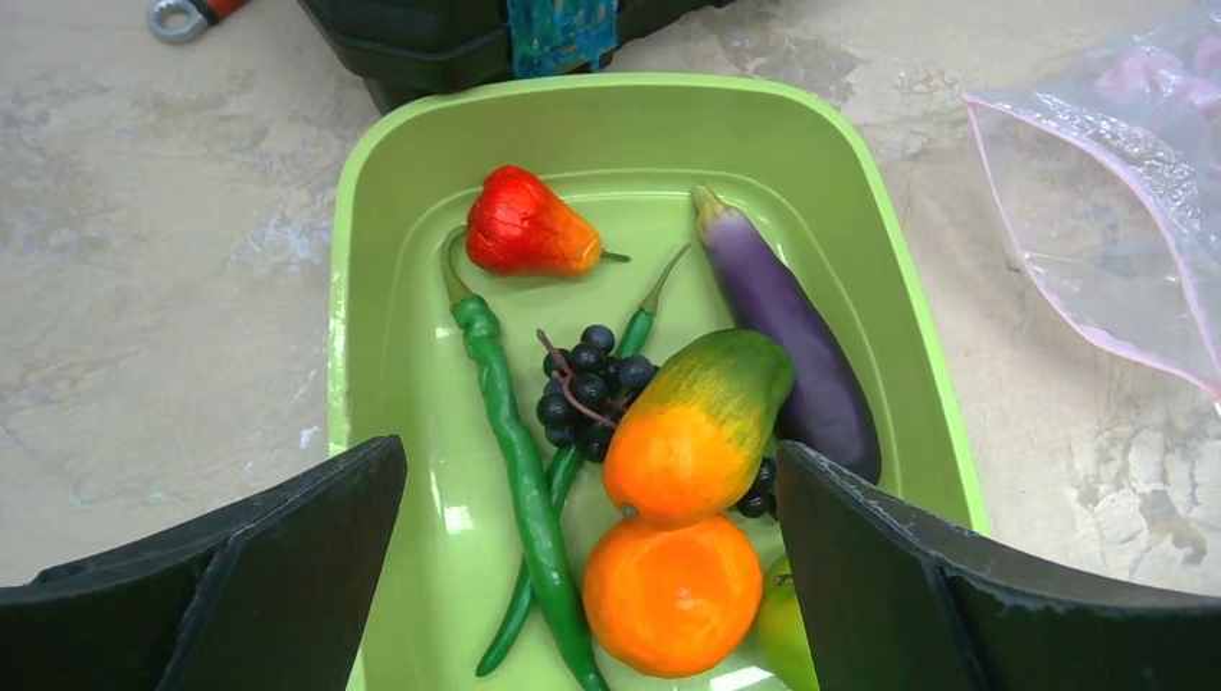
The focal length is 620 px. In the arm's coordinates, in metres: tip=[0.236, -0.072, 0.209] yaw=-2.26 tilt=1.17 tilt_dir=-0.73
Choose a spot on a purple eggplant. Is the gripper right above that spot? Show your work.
Purple eggplant: pixel (824, 421)
Going straight down, the gripper lands at: (566, 510)
Offset right in the image ≈ 0.131 m
Offset up in the image ≈ 0.044 m
Image right, in the arm's axes = (cos(yaw), sin(yaw)) = (cos(-2.26), sin(-2.26)) = (-0.636, -0.772)
Image up, in the arm's axes = (-sin(yaw), cos(yaw)) = (0.772, -0.636)
Move = offset right × image right + offset up × image up = 0.131 × (-0.636, -0.772) + 0.044 × (0.772, -0.636) = (-0.049, -0.129) m
Goal = tip + move = (0.236, -0.072) + (-0.049, -0.129) = (0.187, -0.201) m
Distance to move = √((-0.049)² + (-0.129)²) = 0.138 m
Lined up (within 0.02 m)? 0.138 ≥ 0.02, so no
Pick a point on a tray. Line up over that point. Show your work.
Tray: pixel (625, 137)
Going straight down, the gripper lands at: (566, 510)
Offset right in the image ≈ 0.026 m
Offset up in the image ≈ 0.206 m
Image right, in the arm's axes = (cos(yaw), sin(yaw)) = (cos(-2.26), sin(-2.26)) = (-0.636, -0.772)
Image up, in the arm's axes = (-sin(yaw), cos(yaw)) = (0.772, -0.636)
Move = offset right × image right + offset up × image up = 0.026 × (-0.636, -0.772) + 0.206 × (0.772, -0.636) = (0.142, -0.151) m
Goal = tip + move = (0.236, -0.072) + (0.142, -0.151) = (0.378, -0.223) m
Distance to move = √(0.142² + (-0.151)²) = 0.207 m
Already lined up (within 0.02 m)? 0.207 ≥ 0.02, so no
